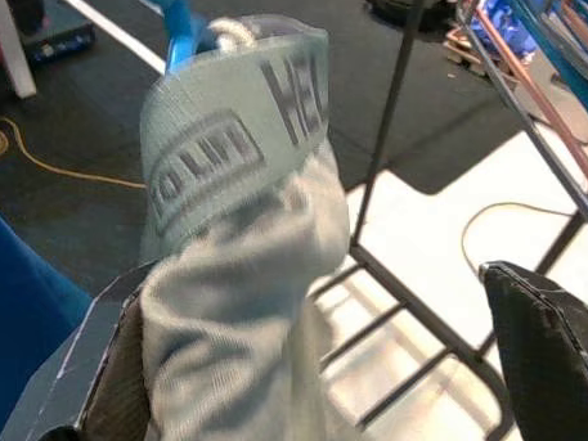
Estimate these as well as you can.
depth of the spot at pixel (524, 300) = 9 cm
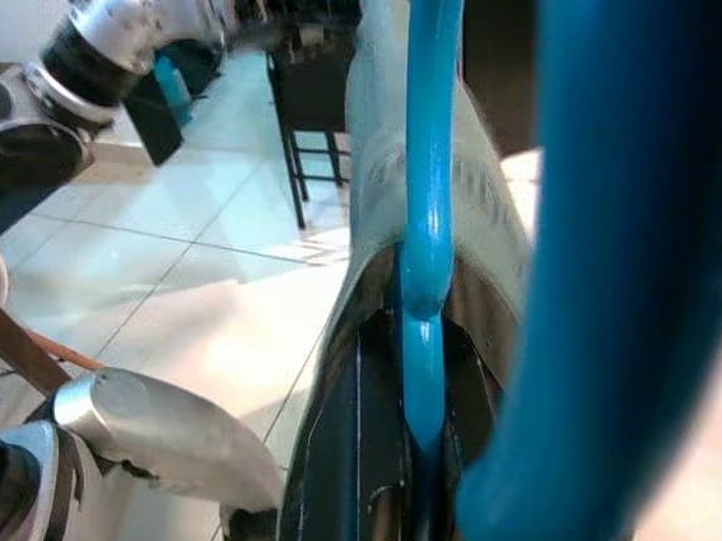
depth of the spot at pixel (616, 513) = 6 cm
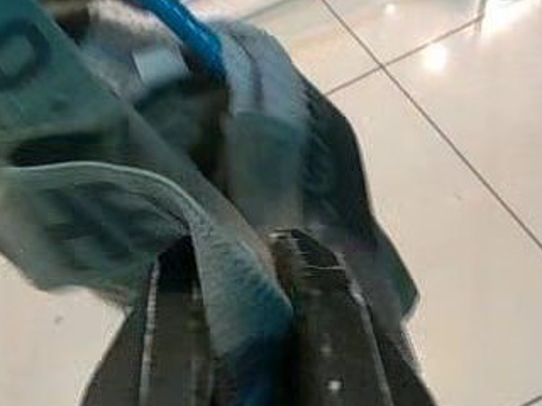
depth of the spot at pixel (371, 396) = 7 cm
